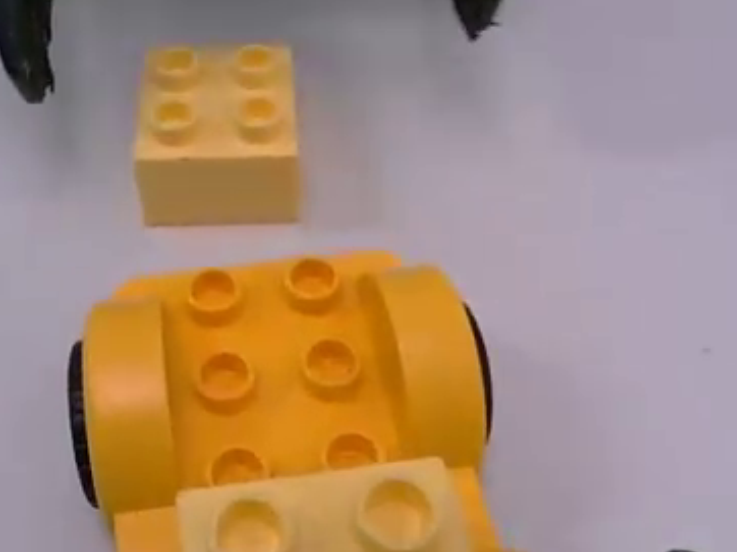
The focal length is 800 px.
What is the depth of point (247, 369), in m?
0.120
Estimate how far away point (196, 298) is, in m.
0.131
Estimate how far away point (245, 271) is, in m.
0.135
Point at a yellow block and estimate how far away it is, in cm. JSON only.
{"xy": [292, 365], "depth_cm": 12.3}
